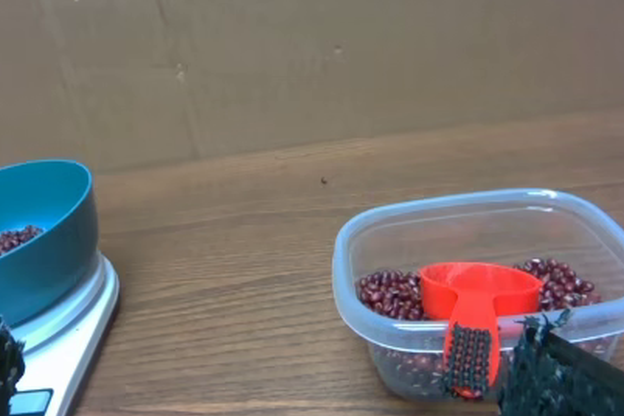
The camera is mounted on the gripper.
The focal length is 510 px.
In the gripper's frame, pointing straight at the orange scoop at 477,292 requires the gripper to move down.
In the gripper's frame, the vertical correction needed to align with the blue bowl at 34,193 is 13.4 centimeters down.
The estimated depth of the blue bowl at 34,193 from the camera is 44.3 centimeters.
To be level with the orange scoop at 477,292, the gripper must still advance 13.0 centimeters.
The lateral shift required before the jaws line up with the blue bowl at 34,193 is 21.0 centimeters to the left.
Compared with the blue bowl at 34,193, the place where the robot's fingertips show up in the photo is lower.
